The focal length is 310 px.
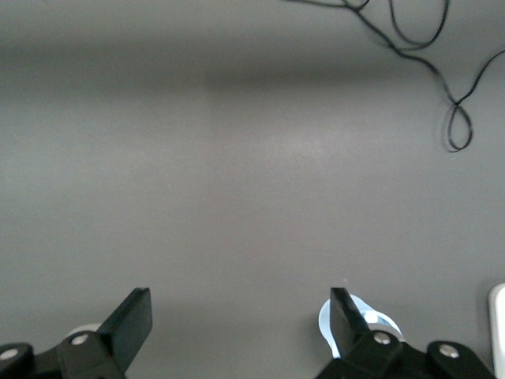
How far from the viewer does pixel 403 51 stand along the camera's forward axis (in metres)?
0.492

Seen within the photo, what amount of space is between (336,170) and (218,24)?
302mm

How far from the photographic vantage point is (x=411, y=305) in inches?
18.59

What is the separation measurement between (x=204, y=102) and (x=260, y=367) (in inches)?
16.45

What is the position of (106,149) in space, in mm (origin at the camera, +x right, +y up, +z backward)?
(-232, 64, -474)

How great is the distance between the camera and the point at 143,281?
46.6cm

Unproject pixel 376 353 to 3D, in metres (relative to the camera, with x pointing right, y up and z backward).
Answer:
(0.039, -0.052, -0.096)

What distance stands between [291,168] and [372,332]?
0.378 meters

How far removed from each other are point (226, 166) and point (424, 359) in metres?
0.401

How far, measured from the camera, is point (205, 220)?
47.2 cm

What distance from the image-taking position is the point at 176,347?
18.19 inches

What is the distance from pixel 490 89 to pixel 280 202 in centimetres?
38.9

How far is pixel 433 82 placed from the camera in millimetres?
490

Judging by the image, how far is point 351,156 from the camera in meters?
0.481

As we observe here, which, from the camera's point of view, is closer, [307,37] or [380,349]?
[380,349]

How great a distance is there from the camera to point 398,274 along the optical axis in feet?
1.555

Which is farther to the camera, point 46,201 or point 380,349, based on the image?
point 46,201

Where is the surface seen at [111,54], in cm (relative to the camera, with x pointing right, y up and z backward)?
(-22.7, 21.7, -48.2)

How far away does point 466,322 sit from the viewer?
18.61 inches

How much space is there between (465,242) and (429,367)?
47.4 cm
